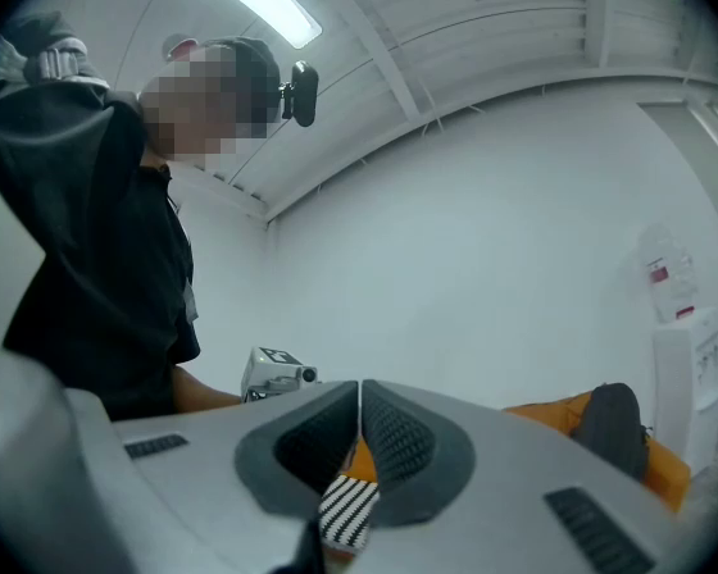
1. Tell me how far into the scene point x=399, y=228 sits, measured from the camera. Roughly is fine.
50 in.
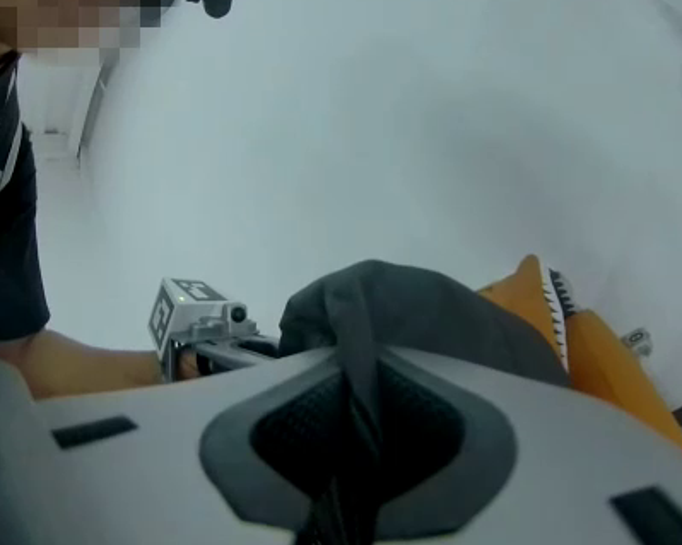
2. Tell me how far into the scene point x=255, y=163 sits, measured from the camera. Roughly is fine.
26 in.
